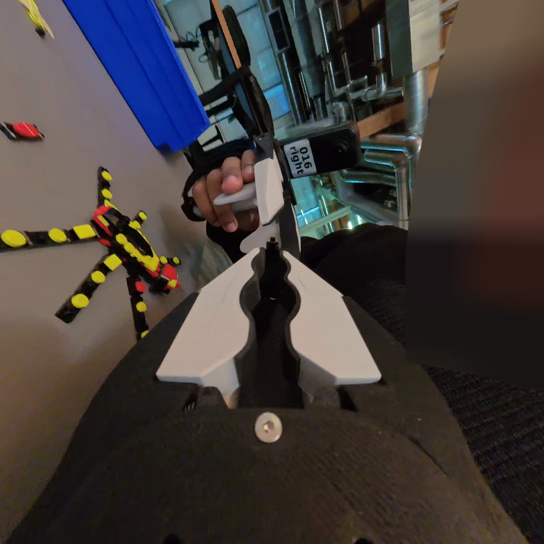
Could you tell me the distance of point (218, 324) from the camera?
3.17 inches

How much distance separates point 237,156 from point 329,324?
216 millimetres

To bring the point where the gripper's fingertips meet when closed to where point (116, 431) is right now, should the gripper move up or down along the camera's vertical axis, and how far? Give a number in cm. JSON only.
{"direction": "down", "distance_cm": 5.1}

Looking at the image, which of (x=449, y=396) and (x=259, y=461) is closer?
(x=259, y=461)

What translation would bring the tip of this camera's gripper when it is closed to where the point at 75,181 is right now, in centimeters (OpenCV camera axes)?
(-15.5, -5.6, 2.7)

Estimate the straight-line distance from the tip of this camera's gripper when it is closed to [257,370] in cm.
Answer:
14.4

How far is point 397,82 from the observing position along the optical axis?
2.661 metres

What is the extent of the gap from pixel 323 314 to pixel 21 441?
12.8 cm

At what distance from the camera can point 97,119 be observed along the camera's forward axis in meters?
0.253

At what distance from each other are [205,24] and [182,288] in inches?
75.75

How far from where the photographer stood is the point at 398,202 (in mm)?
2828

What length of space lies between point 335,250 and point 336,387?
0.300 metres

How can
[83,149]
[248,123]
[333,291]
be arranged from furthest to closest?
[248,123]
[83,149]
[333,291]

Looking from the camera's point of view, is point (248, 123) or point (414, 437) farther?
point (248, 123)

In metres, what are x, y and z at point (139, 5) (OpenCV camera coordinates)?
(-0.179, -0.360, 0.308)

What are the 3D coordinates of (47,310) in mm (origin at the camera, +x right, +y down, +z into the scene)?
(-117, 20, 119)

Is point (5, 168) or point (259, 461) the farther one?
point (5, 168)

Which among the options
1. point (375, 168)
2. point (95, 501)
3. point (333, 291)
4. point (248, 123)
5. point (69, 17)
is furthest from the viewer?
point (375, 168)

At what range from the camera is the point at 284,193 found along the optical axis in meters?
0.235

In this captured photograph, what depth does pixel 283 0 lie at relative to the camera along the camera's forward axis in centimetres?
387.2

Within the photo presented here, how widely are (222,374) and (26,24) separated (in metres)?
0.357

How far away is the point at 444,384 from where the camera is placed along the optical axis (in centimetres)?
17.3

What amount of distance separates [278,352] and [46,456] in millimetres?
186

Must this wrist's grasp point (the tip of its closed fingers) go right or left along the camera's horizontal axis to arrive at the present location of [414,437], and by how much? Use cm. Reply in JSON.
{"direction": "right", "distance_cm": 3.3}

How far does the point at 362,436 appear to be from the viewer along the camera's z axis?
4.9cm

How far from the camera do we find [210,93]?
4.607 ft

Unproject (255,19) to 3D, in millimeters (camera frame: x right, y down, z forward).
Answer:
(-359, -5454, 4939)
